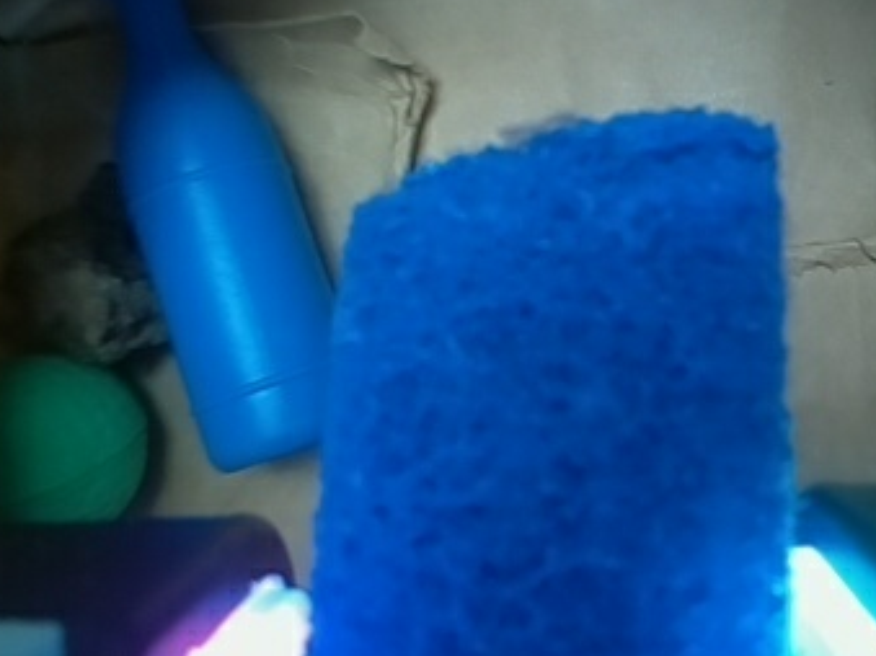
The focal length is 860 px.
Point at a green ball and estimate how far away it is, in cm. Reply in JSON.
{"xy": [42, 432], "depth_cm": 15.9}
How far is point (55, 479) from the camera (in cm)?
15.9
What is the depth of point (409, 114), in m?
0.179
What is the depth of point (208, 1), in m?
0.180
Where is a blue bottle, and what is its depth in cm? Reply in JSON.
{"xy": [239, 272], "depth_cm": 15.6}
